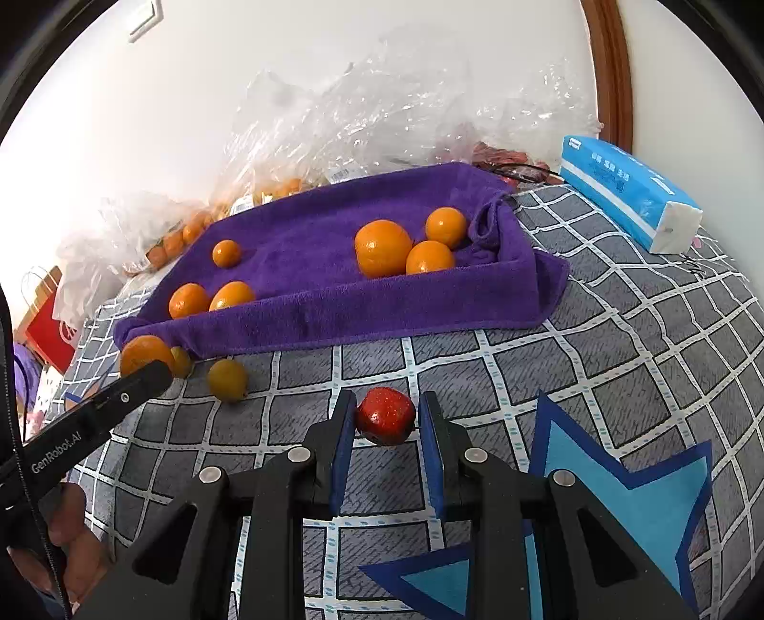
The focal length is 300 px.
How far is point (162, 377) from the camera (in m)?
0.134
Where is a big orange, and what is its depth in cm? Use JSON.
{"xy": [383, 244], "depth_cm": 18.5}
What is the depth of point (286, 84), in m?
0.266
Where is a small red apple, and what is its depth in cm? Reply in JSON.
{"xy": [386, 414], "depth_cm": 10.3}
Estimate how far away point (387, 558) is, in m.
0.088
